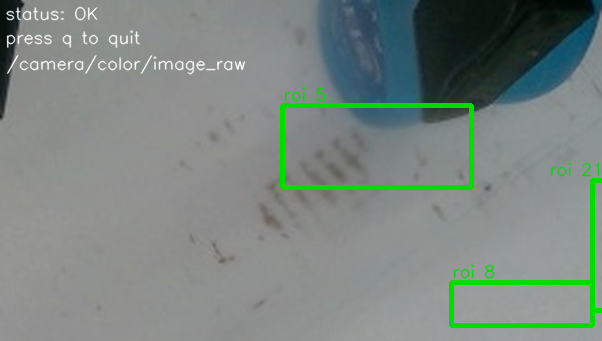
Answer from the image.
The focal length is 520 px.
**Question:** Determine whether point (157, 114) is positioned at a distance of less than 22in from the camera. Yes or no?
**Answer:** yes

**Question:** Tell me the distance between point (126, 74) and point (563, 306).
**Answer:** ~11.1in

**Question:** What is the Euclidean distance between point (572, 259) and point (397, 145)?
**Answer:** ~4.8in

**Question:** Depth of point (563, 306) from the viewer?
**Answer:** ~12.2in

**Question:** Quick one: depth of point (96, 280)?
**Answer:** ~11.1in

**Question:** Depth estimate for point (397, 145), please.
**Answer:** ~11.7in

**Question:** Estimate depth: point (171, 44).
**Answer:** ~11.1in

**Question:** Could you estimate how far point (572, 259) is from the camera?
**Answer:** ~12.2in

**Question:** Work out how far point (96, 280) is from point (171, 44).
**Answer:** ~5.4in

